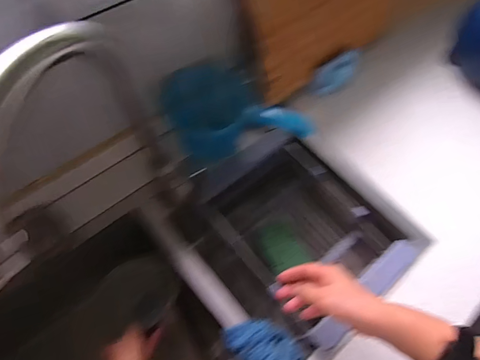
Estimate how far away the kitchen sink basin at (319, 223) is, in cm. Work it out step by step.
Edges: (234, 155), (384, 294)
True span ≈ 38.7 cm
Apparent span = √((384 − 234)² + (294 − 155)²) = 205 px
Focal length ≈ 330 px
Distance from the camera = focal length × true span ÷ apparent span = 330 × 38.7 ÷ 205 = 62.3 cm
